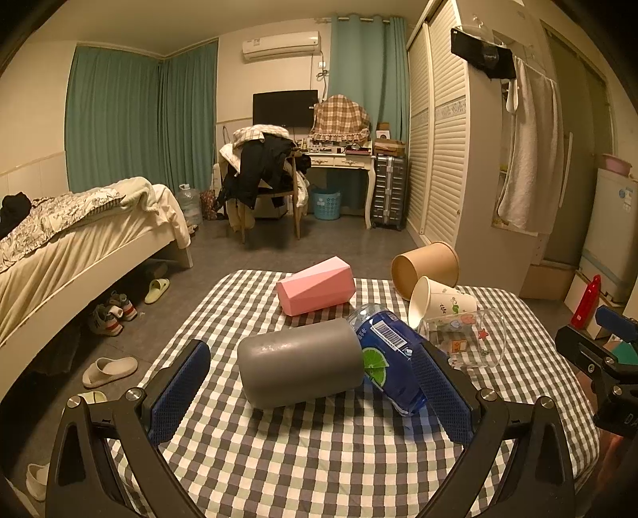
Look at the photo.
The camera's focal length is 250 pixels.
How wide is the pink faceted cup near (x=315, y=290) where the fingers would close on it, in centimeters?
5.8cm
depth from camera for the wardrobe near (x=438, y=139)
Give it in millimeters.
1412mm
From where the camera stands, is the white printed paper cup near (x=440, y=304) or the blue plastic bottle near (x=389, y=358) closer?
the blue plastic bottle
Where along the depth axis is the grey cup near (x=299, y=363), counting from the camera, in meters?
0.187m
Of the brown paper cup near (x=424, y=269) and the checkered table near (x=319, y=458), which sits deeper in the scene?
the brown paper cup
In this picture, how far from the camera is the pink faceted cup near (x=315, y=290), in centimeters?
31.6cm
